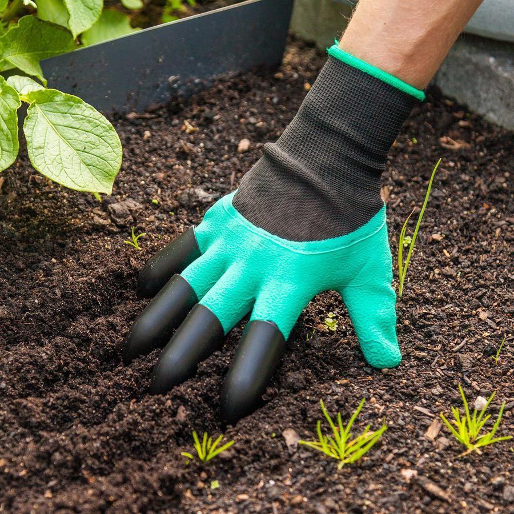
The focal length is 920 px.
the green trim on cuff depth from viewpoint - 58.7 centimetres
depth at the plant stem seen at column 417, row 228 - 68.0 centimetres
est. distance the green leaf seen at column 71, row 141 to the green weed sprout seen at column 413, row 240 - 24.8 centimetres
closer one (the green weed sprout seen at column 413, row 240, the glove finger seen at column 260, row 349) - the glove finger
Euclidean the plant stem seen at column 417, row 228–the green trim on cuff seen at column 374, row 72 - 14.1 centimetres
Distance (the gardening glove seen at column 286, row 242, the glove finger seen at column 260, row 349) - 7.2 centimetres
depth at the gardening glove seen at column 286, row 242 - 58.5 centimetres
